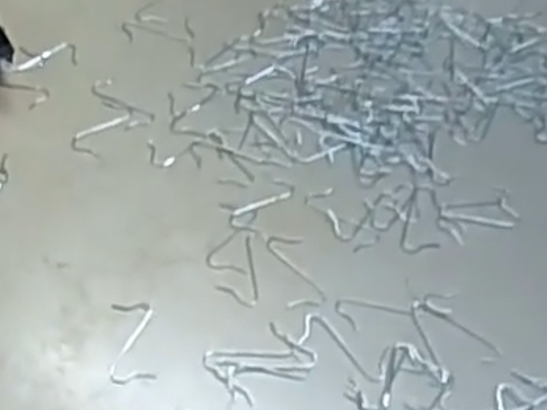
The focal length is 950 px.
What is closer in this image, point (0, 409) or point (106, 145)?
point (0, 409)

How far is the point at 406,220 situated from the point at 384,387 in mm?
81

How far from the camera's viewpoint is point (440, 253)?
418 millimetres

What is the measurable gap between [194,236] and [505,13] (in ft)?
0.739

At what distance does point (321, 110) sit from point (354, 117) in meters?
0.016

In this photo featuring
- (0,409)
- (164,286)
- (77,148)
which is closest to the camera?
(0,409)

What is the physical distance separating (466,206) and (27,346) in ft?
0.655

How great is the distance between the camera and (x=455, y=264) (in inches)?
16.40

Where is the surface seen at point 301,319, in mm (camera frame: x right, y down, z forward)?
(10, 45, 387)

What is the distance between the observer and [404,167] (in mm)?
444

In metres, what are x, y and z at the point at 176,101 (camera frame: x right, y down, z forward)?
(-0.046, -0.049, 0.449)

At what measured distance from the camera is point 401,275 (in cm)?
40.9

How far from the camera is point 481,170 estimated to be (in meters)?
0.451

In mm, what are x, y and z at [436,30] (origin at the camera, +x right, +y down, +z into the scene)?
(82, -90, 504)

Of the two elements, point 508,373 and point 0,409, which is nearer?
point 0,409

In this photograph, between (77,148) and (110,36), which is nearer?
(77,148)

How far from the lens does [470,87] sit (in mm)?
483

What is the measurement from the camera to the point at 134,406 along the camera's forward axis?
352 millimetres

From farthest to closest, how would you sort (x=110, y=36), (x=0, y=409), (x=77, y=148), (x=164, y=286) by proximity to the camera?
1. (x=110, y=36)
2. (x=77, y=148)
3. (x=164, y=286)
4. (x=0, y=409)

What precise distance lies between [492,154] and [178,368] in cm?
18.5

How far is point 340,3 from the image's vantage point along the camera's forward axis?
50.8cm

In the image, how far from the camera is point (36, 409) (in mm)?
345
